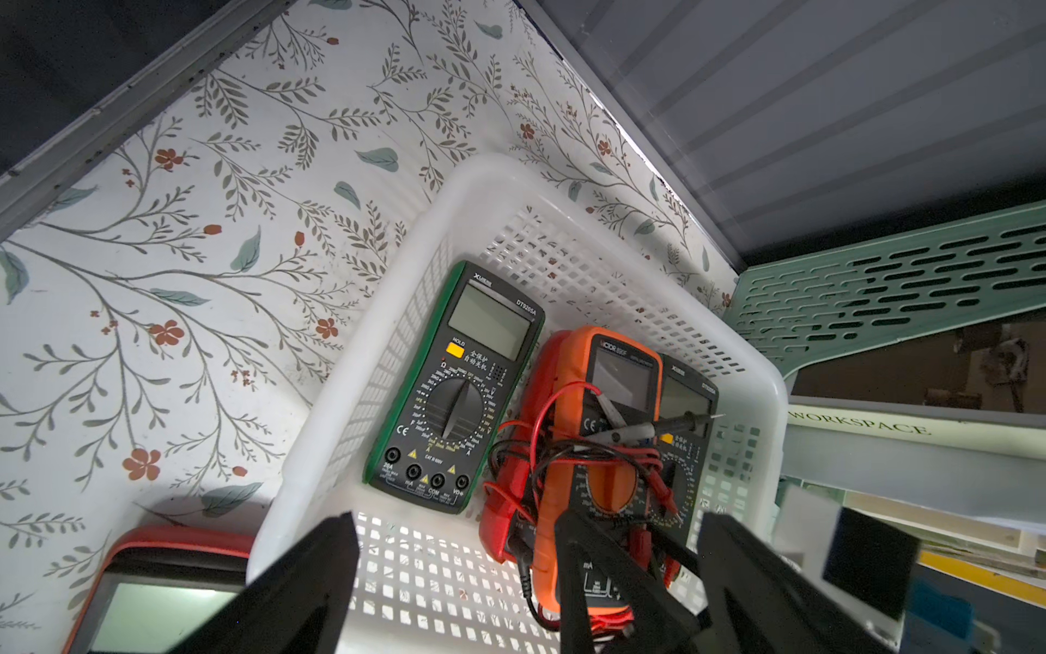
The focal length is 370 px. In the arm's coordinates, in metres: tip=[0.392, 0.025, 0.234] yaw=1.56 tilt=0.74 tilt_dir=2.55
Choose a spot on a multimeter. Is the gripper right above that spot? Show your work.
Multimeter: at (426, 457)
Where the gripper would land: (405, 434)
Gap right in the picture ≈ 0.016 m
Gap up in the picture ≈ -0.017 m
Picture right, in the arm's axes = (cos(yaw), sin(yaw)) = (cos(1.56), sin(1.56)) = (0.011, 1.000)
Picture up, in the arm's axes = (-sin(yaw), cos(yaw)) = (-1.000, 0.011)
Move = gap right × picture right + gap up × picture up = 0.016 × (0.011, 1.000) + (-0.017) × (-1.000, 0.011) = (0.017, 0.016) m
Target = tip + move = (0.392, 0.025) + (0.017, 0.016) = (0.409, 0.041) m
Distance to move = √(0.017² + 0.016²) = 0.023 m
Lined up (within 0.02 m)? 0.023 ≥ 0.02, so no
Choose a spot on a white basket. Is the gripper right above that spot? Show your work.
White basket: at (433, 591)
Where the gripper would land: (405, 434)
Gap right in the picture ≈ 0.013 m
Gap up in the picture ≈ -0.081 m
Picture right, in the arm's axes = (cos(yaw), sin(yaw)) = (cos(1.56), sin(1.56)) = (0.011, 1.000)
Picture up, in the arm's axes = (-sin(yaw), cos(yaw)) = (-1.000, 0.011)
Move = gap right × picture right + gap up × picture up = 0.013 × (0.011, 1.000) + (-0.081) × (-1.000, 0.011) = (0.081, 0.012) m
Target = tip + move = (0.392, 0.025) + (0.081, 0.012) = (0.473, 0.037) m
Distance to move = √(0.081² + 0.012²) = 0.082 m
Lined up (within 0.02 m)? 0.082 ≥ 0.02, so no
